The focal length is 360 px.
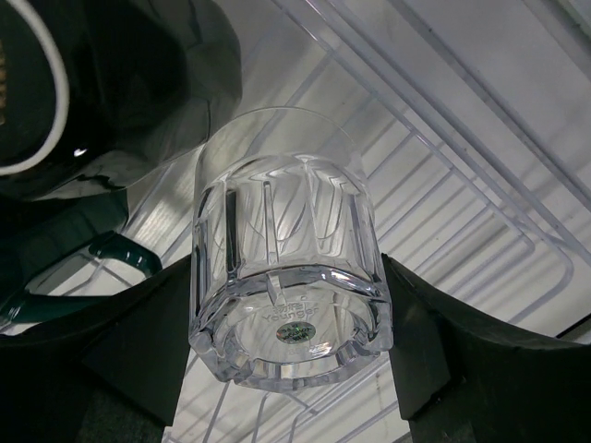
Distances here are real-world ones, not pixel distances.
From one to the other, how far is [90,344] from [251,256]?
1.84 inches

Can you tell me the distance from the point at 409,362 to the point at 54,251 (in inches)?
5.86

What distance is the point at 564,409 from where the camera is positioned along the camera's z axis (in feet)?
0.152

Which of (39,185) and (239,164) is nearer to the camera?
(39,185)

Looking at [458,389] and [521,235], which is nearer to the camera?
[458,389]

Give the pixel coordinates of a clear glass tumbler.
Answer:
(286, 259)

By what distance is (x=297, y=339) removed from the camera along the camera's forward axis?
116 mm

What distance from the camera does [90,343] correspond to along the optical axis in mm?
72

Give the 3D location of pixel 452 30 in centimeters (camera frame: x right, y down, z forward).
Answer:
(7.8, -9.8, 18.7)

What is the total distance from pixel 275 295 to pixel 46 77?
0.255 feet

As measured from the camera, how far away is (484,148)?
211 mm

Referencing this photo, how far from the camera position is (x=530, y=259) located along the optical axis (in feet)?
0.785

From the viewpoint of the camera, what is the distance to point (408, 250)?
0.791 feet

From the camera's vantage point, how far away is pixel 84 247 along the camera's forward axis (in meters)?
0.176

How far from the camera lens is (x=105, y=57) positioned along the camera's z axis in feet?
0.290

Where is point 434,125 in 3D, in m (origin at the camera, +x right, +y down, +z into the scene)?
(0.075, -0.054, 0.207)

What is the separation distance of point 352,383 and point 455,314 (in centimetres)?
23.4

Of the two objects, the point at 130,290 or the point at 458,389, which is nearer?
the point at 458,389
